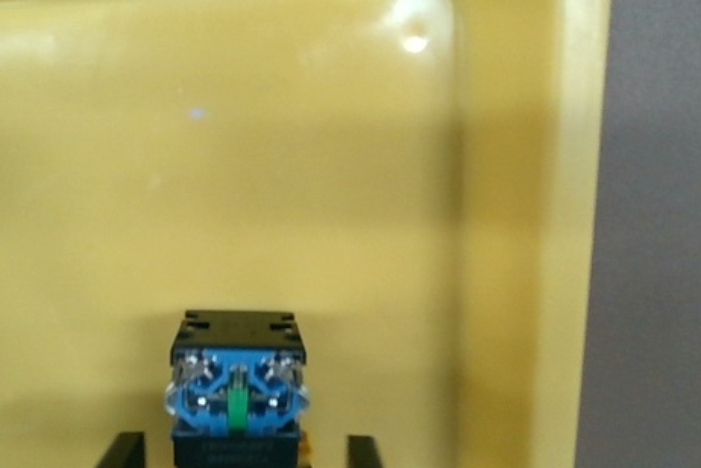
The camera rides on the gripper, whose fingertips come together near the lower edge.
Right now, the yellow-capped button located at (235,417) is 2.1 cm from the gripper tips.
